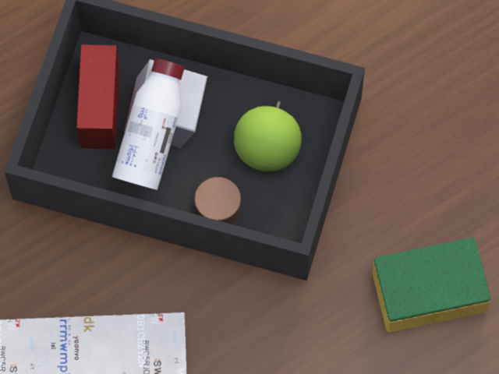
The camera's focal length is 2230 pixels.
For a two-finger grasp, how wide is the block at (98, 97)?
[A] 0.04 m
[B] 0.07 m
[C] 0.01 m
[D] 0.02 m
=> A
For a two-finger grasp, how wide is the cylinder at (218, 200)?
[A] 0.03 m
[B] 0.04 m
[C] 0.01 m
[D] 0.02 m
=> B
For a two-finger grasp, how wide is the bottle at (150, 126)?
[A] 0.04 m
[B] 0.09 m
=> A
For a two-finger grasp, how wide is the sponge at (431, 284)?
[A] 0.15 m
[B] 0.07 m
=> B
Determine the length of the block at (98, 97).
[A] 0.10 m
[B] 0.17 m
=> A
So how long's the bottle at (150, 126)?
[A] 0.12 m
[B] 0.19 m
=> A
